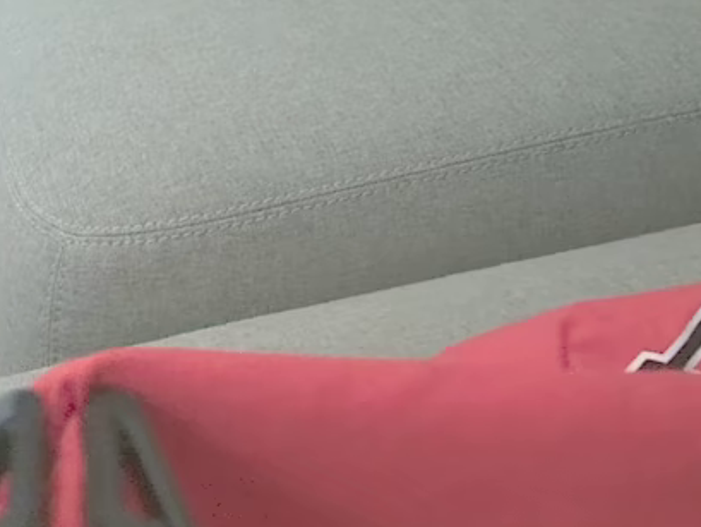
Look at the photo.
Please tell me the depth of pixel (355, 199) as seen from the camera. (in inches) 18.6 in
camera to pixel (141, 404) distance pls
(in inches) 4.1 in
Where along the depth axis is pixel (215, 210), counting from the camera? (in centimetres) 45.0 cm
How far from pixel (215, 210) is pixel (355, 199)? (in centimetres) 7.4 cm
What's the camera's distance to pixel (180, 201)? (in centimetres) 44.8 cm
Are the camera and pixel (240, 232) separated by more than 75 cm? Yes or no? no
